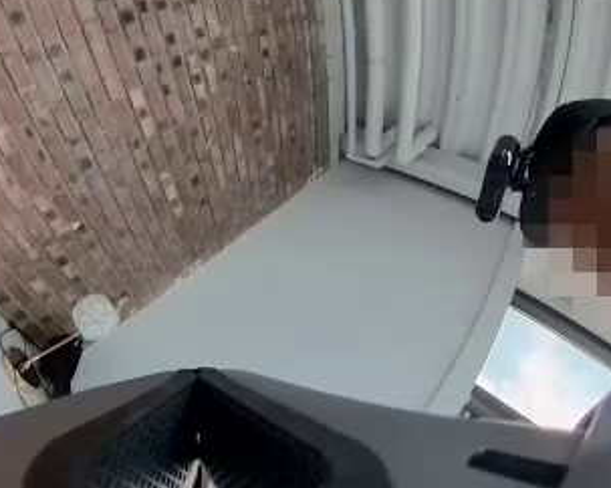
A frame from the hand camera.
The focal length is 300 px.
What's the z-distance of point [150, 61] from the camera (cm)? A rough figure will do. 73 centimeters
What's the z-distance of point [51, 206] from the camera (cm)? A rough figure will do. 66 centimeters
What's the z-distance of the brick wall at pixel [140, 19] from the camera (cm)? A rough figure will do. 64 centimeters
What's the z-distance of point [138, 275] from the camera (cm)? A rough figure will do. 104 centimeters
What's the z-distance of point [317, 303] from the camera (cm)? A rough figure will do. 129 centimeters
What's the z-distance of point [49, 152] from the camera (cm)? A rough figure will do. 60 centimeters
